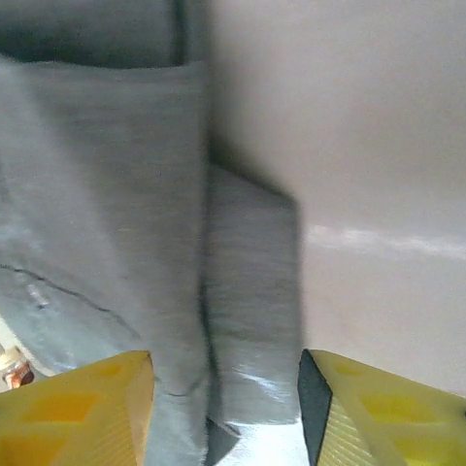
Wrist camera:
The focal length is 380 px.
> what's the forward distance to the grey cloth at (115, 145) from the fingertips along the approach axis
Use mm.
38
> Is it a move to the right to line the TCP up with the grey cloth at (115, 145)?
no
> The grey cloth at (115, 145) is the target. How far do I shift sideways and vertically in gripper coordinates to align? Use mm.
left: 32, up: 46
